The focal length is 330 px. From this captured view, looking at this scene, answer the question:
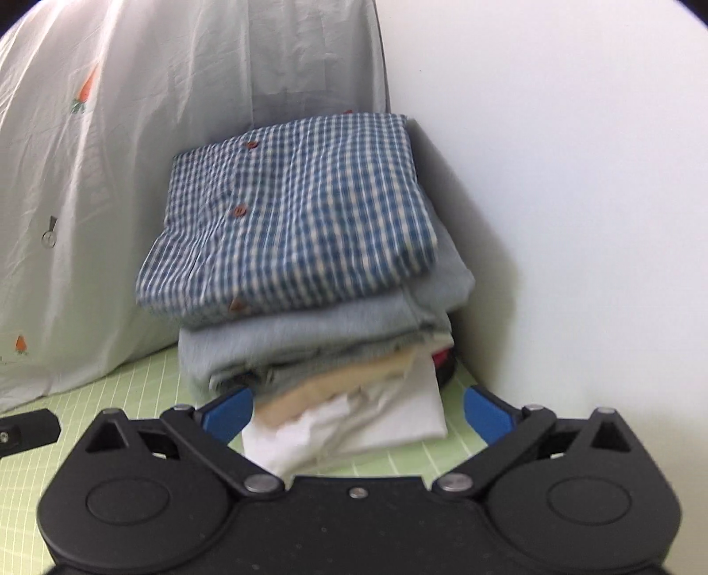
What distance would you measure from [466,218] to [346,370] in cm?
17.4

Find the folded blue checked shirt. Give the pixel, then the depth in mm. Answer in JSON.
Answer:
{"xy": [292, 212], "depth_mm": 235}

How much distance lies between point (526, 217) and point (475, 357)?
198mm

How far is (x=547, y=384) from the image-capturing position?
239 mm

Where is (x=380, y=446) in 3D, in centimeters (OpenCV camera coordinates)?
(1.7, 13.3, 29.4)

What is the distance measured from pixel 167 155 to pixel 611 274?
0.452 m

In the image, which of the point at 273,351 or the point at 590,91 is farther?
the point at 273,351

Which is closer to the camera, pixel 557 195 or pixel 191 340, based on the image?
pixel 557 195

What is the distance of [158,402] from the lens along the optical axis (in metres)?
0.411

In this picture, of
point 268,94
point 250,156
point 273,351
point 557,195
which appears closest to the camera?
point 557,195

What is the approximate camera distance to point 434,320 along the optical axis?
0.802 feet

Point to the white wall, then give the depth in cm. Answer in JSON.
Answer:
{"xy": [575, 177], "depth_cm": 14.9}

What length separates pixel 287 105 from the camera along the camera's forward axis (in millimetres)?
331

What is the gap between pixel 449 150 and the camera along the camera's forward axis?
27.2 centimetres

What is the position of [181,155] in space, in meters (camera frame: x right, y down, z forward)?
(-0.214, -0.178, 0.318)

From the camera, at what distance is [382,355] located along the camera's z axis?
0.856ft

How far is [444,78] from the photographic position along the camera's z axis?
0.226 meters

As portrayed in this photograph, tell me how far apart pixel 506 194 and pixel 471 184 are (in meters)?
0.048

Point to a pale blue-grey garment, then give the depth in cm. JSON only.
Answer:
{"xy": [310, 336], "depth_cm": 23.4}

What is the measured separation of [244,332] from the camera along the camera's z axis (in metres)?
0.239
